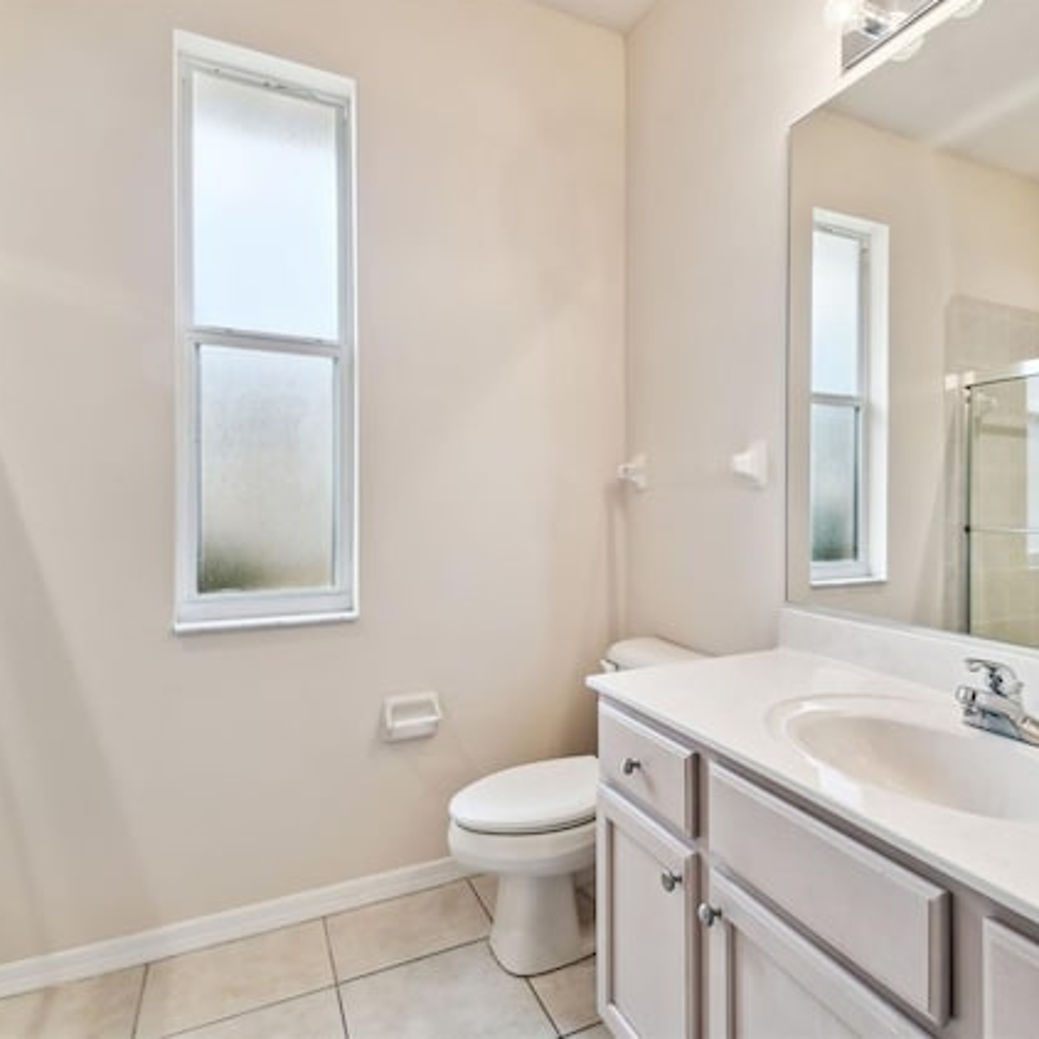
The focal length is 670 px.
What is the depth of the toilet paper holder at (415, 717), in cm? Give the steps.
Opposite edges: (380, 717), (443, 717)
True span: about 19.2 cm
Span in the image = 443 - 380 = 63 px
Depth = focal length * true span / span in the image = 670 * 19.2 / 63 = 204.2 cm
